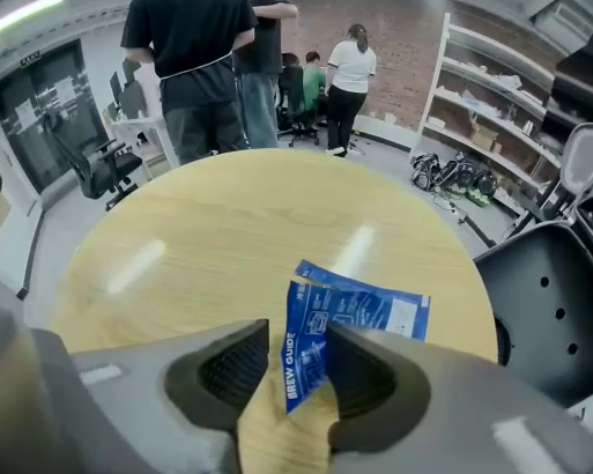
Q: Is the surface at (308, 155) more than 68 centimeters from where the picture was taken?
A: no
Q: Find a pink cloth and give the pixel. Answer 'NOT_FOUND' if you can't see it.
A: NOT_FOUND
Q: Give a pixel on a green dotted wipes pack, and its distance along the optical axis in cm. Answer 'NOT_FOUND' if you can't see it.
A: NOT_FOUND
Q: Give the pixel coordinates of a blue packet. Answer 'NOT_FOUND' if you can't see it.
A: (354, 313)
